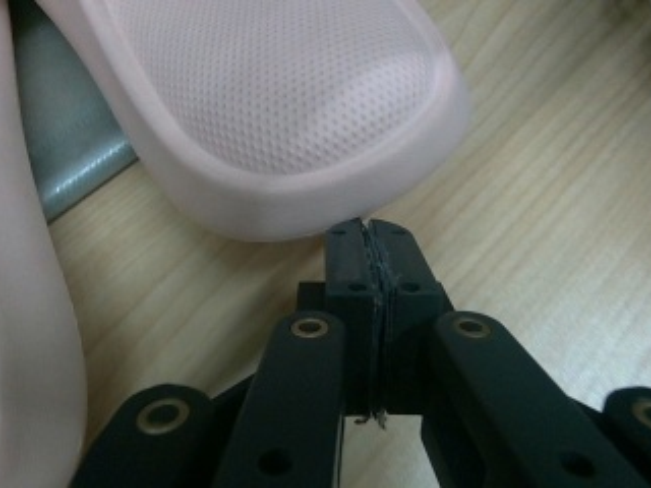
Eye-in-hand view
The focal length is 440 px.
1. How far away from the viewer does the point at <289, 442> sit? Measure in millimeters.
around 51 millimeters
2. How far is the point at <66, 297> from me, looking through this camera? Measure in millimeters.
around 109 millimeters
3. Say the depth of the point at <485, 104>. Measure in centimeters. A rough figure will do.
around 16 centimeters
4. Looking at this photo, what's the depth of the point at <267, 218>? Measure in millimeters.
around 110 millimeters
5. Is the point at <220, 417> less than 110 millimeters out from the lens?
yes
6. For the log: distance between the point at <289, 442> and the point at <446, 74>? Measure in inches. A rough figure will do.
around 3 inches
